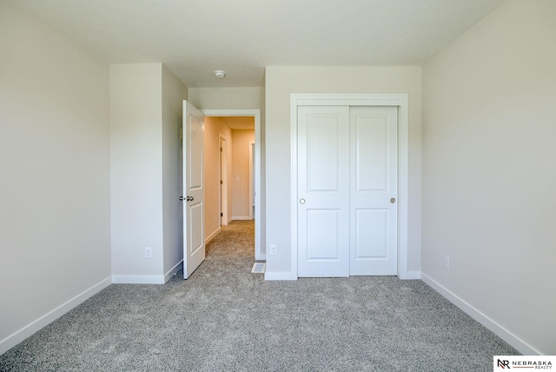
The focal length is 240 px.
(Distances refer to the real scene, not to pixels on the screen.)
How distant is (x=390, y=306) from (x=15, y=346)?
9.50 ft

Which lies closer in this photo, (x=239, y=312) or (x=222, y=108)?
(x=239, y=312)

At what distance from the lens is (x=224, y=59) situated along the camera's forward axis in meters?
2.55

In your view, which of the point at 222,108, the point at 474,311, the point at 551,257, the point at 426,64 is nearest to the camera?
the point at 551,257

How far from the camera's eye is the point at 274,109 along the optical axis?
107 inches

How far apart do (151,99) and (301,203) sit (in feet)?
6.63

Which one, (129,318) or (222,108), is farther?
(222,108)

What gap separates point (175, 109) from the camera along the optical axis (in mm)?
2969

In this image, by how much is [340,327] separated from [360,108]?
2265mm

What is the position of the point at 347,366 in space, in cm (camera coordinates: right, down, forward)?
(43, 111, 148)

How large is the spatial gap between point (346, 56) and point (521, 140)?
1642 millimetres

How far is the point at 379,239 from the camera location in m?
2.84

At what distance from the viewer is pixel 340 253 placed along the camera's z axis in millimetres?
2801

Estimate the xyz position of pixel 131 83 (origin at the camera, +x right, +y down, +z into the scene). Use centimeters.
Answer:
(-161, -112, 263)

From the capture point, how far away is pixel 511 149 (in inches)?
66.1

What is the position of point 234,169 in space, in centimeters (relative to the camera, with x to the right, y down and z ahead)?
(-123, -48, 684)

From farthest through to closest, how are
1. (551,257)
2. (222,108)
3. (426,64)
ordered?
(222,108) → (426,64) → (551,257)

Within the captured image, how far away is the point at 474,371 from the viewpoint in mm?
1441

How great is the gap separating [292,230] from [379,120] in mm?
1636

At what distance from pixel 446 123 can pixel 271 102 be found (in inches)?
70.4

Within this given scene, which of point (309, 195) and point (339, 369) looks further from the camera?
point (309, 195)

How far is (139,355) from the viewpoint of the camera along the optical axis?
5.18ft

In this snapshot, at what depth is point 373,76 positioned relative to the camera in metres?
2.72
